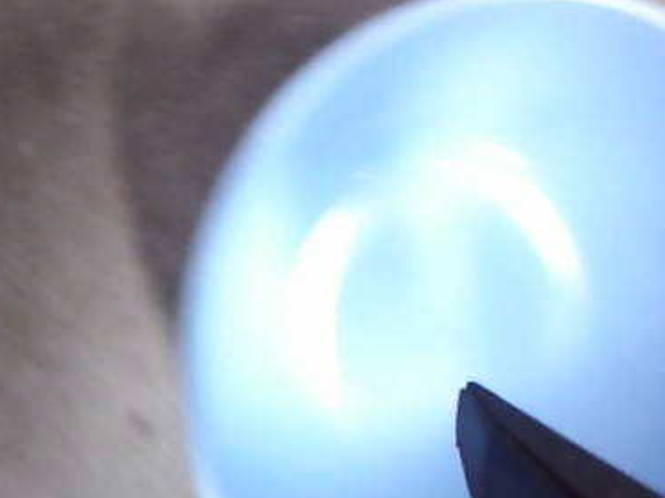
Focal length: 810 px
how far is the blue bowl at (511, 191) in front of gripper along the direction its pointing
Looks like 77 millimeters.
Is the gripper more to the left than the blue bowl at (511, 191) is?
Yes.
